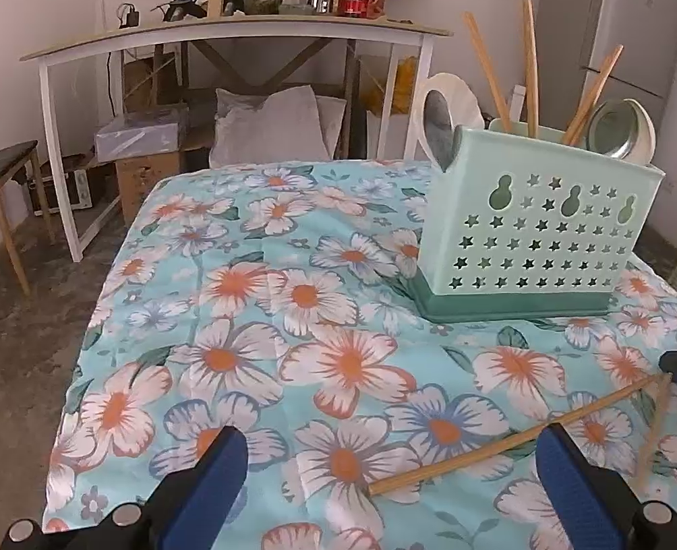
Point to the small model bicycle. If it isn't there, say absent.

absent

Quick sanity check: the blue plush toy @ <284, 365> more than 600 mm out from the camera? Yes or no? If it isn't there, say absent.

absent

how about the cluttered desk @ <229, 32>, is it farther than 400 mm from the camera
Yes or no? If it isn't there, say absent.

yes

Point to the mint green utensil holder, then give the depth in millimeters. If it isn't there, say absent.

<539, 245>, 276 mm

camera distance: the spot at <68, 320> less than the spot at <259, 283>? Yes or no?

no

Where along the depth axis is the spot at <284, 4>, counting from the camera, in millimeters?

I'd estimate 1126 mm.

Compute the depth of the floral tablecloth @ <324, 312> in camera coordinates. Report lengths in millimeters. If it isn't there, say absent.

It's 266 mm away.

